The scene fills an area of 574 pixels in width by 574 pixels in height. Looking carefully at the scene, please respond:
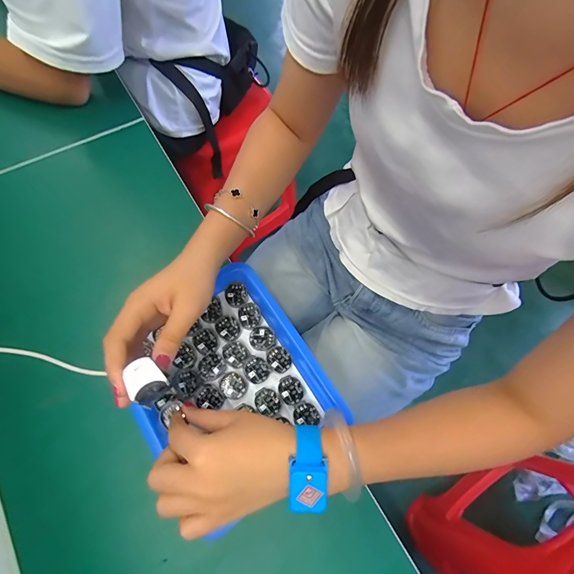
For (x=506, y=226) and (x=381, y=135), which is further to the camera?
(x=381, y=135)

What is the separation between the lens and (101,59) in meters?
0.433

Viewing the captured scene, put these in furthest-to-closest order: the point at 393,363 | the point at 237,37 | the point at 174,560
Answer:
the point at 237,37 → the point at 393,363 → the point at 174,560

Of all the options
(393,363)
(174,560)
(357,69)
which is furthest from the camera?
(393,363)

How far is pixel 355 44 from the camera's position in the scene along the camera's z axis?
226mm

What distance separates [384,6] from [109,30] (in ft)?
1.251

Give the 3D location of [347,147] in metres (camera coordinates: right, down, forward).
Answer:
(0.137, -0.313, 0.776)

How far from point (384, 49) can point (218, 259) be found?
21.2 centimetres

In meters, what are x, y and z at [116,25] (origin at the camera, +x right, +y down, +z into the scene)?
(-0.215, -0.331, 0.436)

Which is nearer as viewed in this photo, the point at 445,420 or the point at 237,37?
the point at 445,420

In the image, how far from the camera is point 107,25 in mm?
415

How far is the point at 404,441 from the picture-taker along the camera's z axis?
0.269 m

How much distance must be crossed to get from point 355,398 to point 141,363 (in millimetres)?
313

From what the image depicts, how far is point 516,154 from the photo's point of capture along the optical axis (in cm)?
19.1

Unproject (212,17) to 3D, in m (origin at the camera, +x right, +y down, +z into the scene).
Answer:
(-0.127, -0.460, 0.589)

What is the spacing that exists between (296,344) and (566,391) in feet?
0.763

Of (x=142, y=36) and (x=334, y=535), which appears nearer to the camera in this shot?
(x=334, y=535)

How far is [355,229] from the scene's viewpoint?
0.442 meters

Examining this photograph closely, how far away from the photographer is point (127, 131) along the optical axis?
0.495m

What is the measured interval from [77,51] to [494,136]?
1.507 feet

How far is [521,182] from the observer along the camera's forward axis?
0.638 ft

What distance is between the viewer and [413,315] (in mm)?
454

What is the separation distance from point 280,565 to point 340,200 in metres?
0.412
